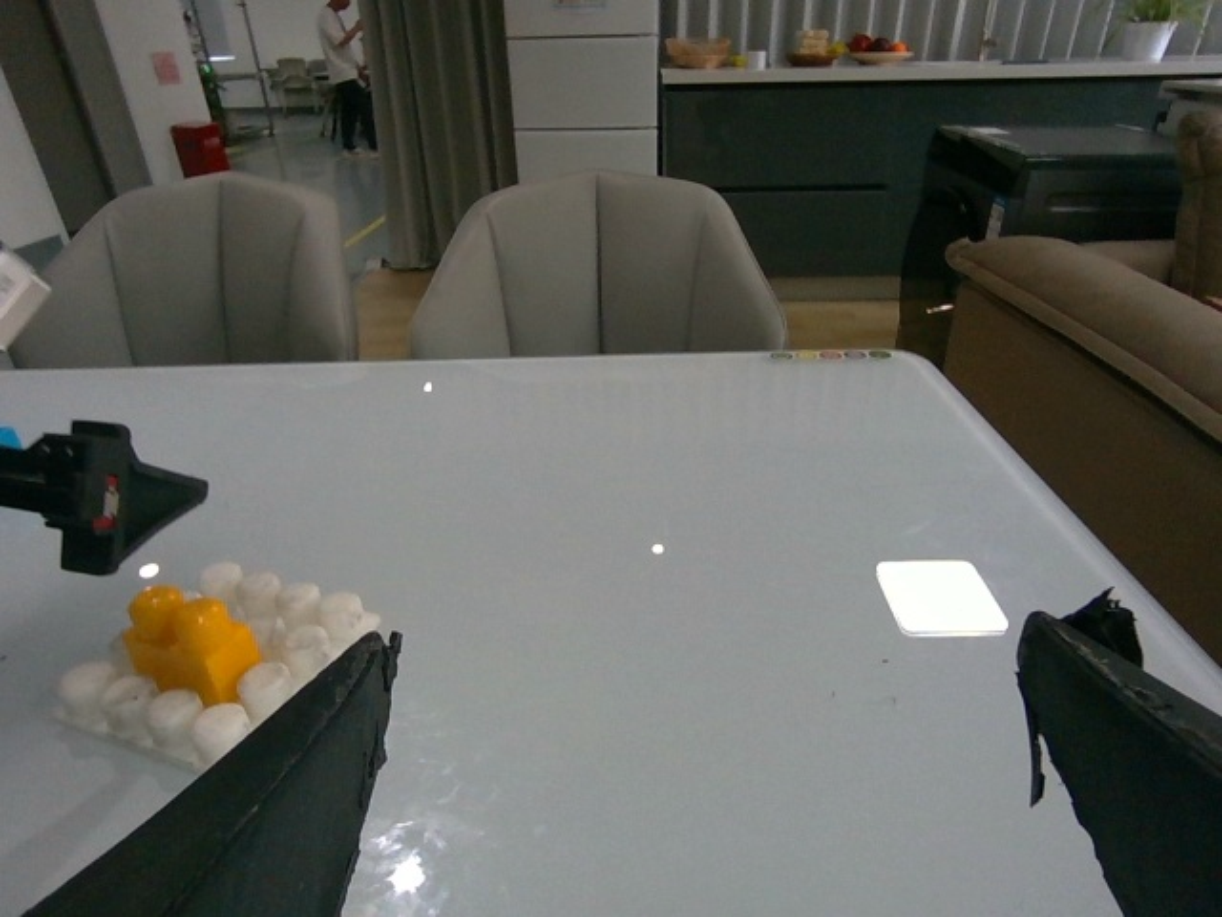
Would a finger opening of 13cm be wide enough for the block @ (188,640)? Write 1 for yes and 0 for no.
1

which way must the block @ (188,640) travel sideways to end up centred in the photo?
right

